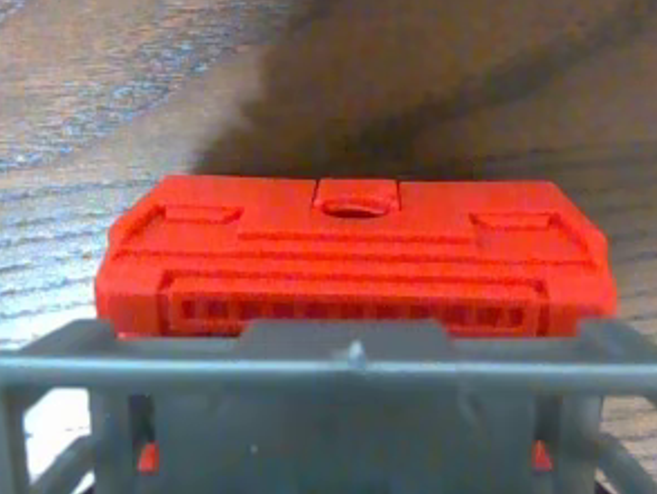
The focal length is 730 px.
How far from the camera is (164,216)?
0.088 metres

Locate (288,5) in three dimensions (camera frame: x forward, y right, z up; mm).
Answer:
(108, -6, 35)

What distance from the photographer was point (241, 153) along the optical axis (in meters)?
0.114

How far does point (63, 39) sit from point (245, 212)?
4.6 cm

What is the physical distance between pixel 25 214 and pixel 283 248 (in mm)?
57

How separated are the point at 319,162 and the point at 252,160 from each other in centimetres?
1.1

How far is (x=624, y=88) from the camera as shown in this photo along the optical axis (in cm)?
10.9

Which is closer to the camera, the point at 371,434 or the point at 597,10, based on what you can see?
the point at 371,434

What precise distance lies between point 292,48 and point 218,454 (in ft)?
0.213

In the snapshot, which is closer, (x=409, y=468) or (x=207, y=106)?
(x=409, y=468)

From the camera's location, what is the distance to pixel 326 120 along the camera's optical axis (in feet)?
0.368

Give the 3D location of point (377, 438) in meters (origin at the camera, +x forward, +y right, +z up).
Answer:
(0.067, 0.005, -0.018)

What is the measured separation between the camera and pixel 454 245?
0.083 meters

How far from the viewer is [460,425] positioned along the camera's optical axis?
67mm

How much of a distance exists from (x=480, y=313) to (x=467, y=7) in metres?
0.053

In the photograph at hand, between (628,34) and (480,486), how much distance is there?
0.239 feet

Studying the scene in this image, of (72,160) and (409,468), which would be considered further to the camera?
(72,160)

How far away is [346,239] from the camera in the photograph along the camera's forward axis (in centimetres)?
8.3

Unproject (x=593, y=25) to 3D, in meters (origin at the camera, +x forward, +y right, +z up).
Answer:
(0.107, 0.039, 0.033)

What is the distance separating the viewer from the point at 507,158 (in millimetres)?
113

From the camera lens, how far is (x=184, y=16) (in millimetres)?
109
